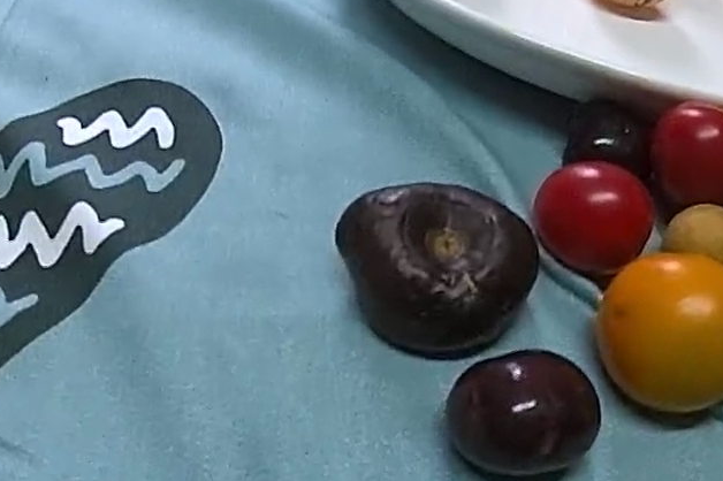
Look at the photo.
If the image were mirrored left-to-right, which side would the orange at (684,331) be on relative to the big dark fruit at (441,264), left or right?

left

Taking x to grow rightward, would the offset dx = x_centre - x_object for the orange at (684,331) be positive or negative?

negative

